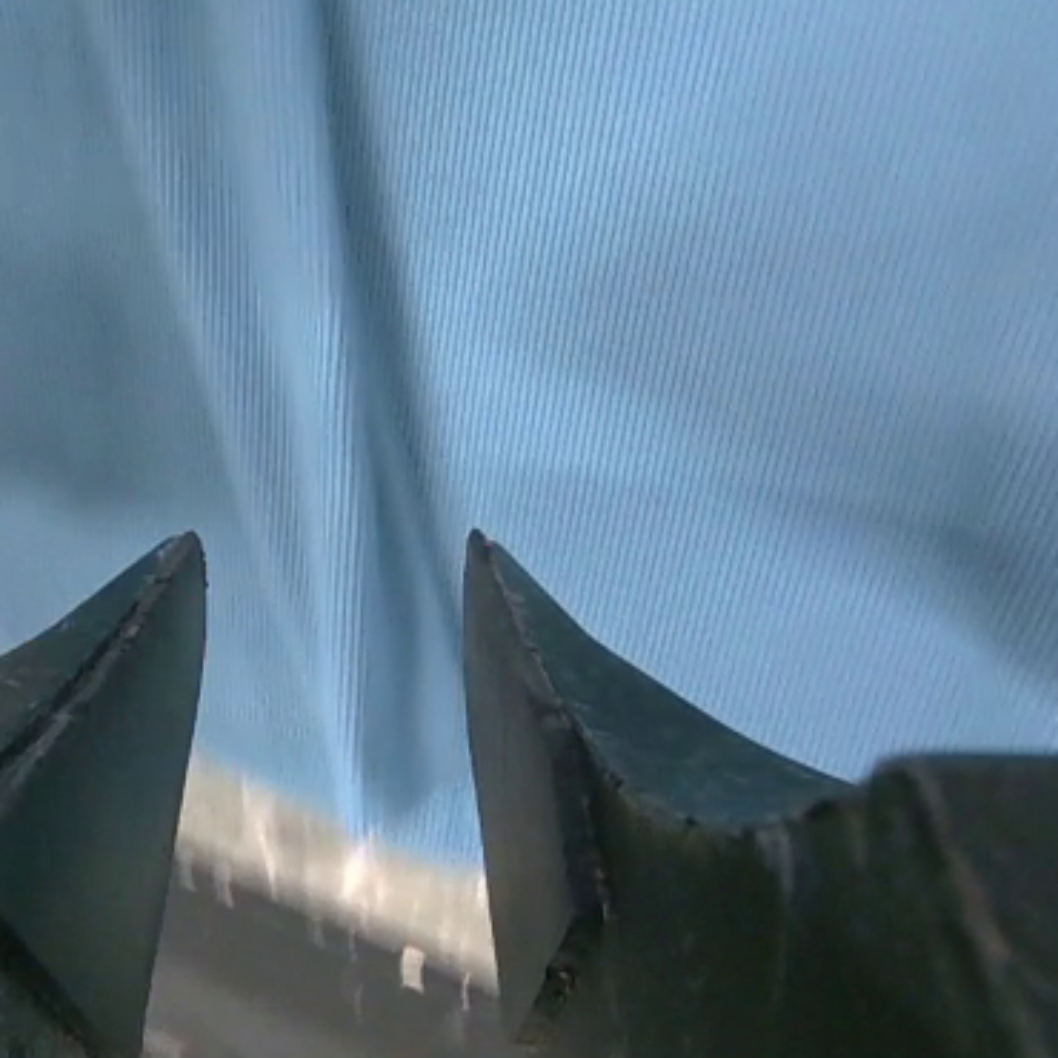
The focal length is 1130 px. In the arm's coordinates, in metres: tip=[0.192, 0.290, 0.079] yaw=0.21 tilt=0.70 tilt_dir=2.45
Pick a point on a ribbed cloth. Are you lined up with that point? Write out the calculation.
Ribbed cloth: at (684, 170)
Where the gripper would land if it went straight down: (515, 417)
Offset right in the image ≈ 0.026 m
Offset up in the image ≈ 0.046 m
Image right, in the arm's axes = (cos(yaw), sin(yaw)) = (cos(0.21), sin(0.21)) = (0.978, 0.208)
Image up, in the arm's axes = (-sin(yaw), cos(yaw)) = (-0.208, 0.978)
Move = offset right × image right + offset up × image up = 0.026 × (0.978, 0.208) + 0.046 × (-0.208, 0.978) = (0.016, 0.050) m
New position = tip + move = (0.192, 0.290) + (0.016, 0.050) = (0.208, 0.340) m
Distance to move = √(0.016² + 0.050²) = 0.052 m
Lined up (within 0.02 m)? 0.052 ≥ 0.02, so no
